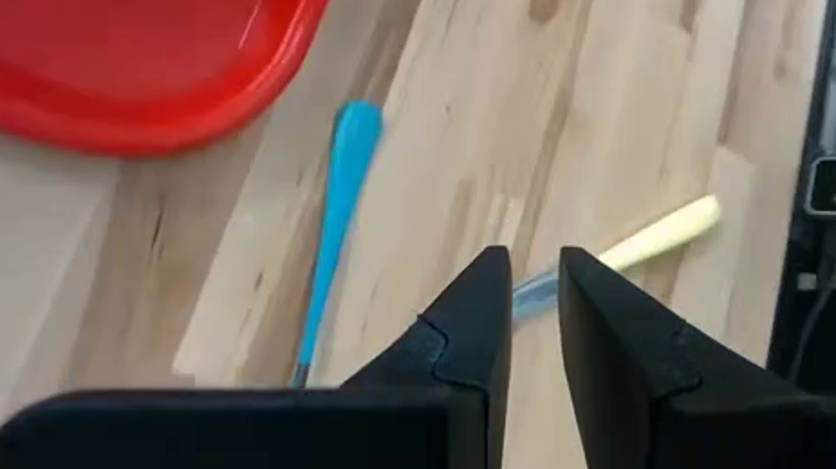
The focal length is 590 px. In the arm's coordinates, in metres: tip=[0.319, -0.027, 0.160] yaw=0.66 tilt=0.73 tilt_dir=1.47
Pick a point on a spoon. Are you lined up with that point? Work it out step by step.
Spoon: pixel (336, 237)
Spot straight below the gripper: (315, 275)
Error right in the picture ≈ 0.009 m
Error up in the picture ≈ 0.016 m
Picture right, in the arm's axes = (cos(yaw), sin(yaw)) = (cos(0.66), sin(0.66)) = (0.790, 0.613)
Picture up, in the arm's axes = (-sin(yaw), cos(yaw)) = (-0.613, 0.790)
Move = error right × picture right + error up × picture up = 0.009 × (0.790, 0.613) + 0.016 × (-0.613, 0.790) = (-0.003, 0.018) m
Target = tip + move = (0.319, -0.027) + (-0.003, 0.018) = (0.316, -0.009) m
Length of the move = √((-0.003)² + 0.018²) = 0.018 m
Lined up (within 0.02 m)? 0.018 < 0.02, so yes
